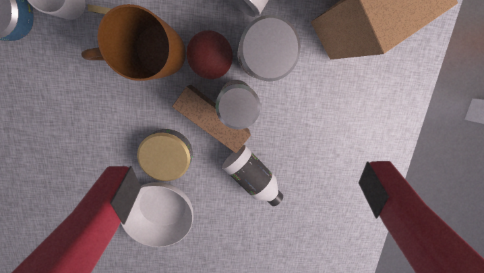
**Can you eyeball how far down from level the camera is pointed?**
75 deg

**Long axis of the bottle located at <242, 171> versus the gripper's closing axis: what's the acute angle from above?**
49 deg

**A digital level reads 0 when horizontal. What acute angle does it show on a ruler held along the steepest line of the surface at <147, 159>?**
0 deg

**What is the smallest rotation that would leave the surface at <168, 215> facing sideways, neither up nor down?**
90 deg

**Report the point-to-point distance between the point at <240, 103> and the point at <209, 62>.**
3.6 inches

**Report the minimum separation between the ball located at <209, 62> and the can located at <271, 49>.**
0.3 inches

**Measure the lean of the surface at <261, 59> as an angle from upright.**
90 deg

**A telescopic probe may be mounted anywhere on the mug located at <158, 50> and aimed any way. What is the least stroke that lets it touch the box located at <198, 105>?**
1.0 inches

